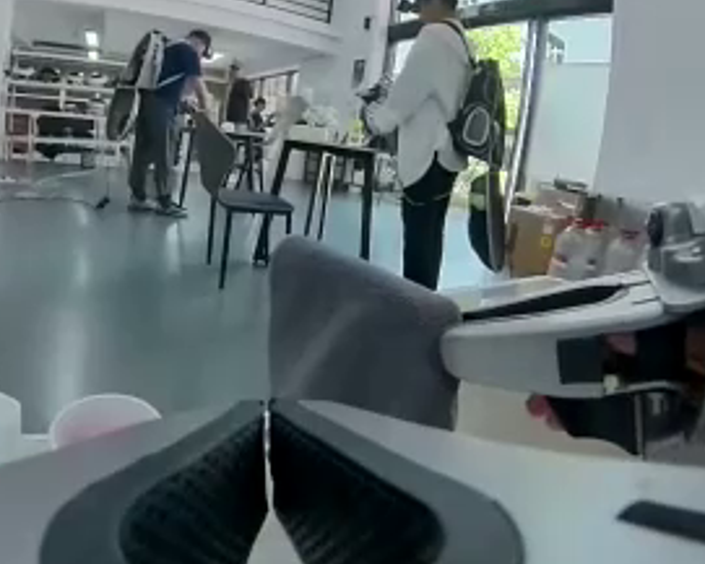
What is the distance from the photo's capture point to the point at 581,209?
3218 millimetres

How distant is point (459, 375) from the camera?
20.3cm

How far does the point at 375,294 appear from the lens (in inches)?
9.24

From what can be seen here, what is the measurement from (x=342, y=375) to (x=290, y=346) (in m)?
0.06

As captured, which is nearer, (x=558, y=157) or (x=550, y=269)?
(x=550, y=269)

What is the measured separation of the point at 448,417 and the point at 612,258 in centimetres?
325.5

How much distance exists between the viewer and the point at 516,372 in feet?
0.59

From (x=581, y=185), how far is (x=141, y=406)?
3929 mm

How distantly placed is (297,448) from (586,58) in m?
4.57

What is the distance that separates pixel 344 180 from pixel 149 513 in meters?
6.09

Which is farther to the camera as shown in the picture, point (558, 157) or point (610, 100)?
point (558, 157)

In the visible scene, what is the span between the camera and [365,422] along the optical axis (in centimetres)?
10.2

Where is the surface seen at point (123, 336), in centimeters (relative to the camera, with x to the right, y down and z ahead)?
(-78.6, 22.1, 124.0)

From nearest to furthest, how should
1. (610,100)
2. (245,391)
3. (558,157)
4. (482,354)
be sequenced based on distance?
(482,354)
(245,391)
(610,100)
(558,157)

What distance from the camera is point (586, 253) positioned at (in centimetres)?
288.7

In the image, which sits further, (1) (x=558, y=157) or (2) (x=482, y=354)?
(1) (x=558, y=157)

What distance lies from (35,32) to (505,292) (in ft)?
23.11

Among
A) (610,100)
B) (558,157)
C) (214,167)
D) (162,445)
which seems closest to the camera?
(162,445)

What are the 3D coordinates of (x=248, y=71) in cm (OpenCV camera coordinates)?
(-181.0, -387.8, 636.3)

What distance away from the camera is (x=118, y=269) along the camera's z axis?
5.637 ft

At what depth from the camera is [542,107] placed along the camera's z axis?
3.82 metres

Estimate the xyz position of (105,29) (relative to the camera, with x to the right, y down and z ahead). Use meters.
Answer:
(-3.647, -3.794, 4.356)

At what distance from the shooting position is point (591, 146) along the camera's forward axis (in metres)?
3.51
